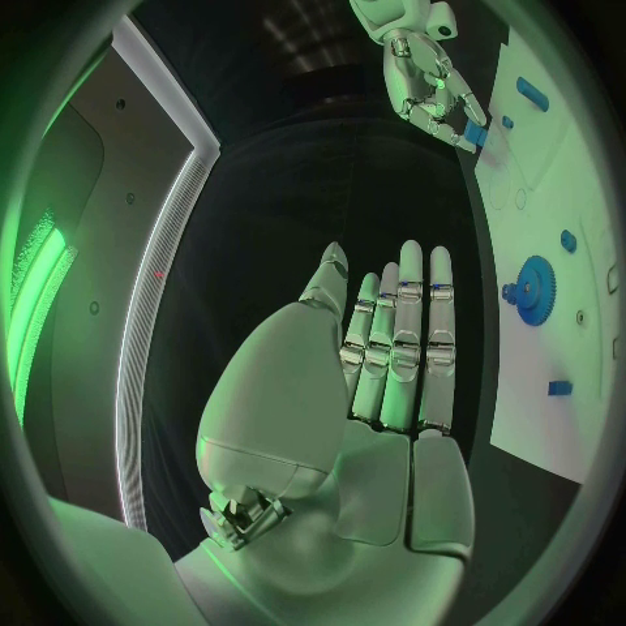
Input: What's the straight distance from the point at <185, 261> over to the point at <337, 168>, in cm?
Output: Looks like 92.4 cm.
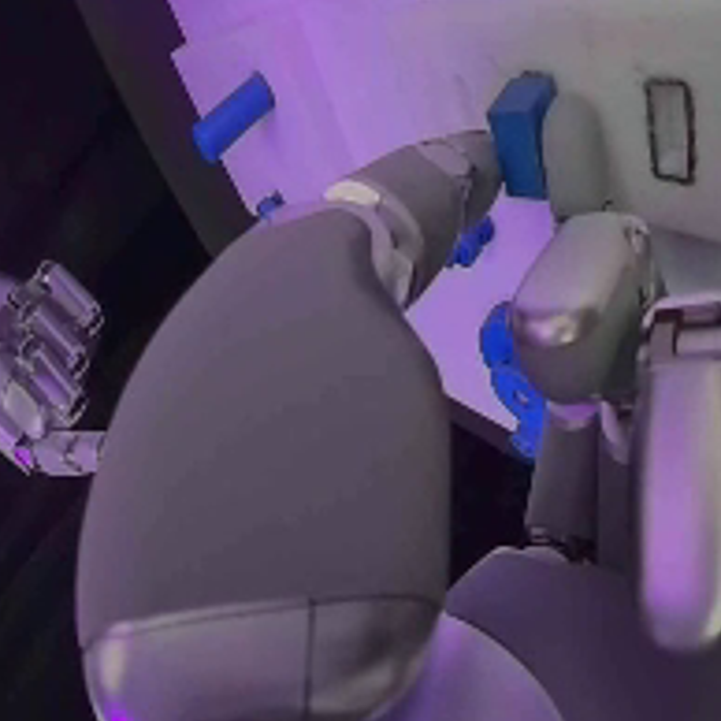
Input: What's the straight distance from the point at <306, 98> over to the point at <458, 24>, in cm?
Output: Looks like 10.1 cm.
